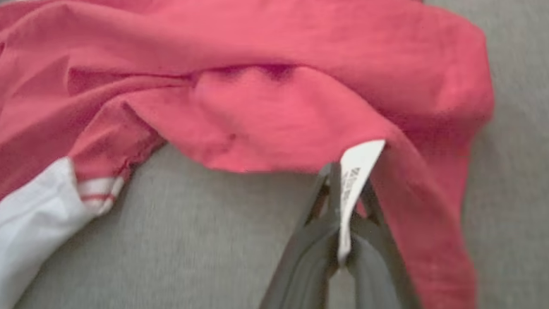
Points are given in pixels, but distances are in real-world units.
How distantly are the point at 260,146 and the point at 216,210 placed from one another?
0.197ft

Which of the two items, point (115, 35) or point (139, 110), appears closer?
point (139, 110)

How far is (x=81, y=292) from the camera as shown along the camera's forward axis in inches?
8.15

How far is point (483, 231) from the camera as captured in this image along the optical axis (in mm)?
131

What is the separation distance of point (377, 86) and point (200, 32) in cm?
10.6

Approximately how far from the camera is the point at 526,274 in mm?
119

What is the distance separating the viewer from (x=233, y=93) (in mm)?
164

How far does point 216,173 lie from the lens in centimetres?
19.9

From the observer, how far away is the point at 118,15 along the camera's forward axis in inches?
9.11

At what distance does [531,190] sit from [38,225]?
245 millimetres

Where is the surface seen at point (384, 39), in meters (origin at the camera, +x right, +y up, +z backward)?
(0.050, 0.052, -0.151)

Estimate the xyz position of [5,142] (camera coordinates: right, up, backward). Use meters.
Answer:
(-0.161, 0.008, -0.238)

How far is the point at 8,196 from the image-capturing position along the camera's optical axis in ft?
0.74

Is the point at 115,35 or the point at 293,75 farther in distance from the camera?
the point at 115,35

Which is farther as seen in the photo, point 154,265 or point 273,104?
point 154,265

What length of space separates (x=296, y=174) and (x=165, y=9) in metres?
0.16

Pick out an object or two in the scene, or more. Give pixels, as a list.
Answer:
- small white label (359, 166)

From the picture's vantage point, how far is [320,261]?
7.2cm
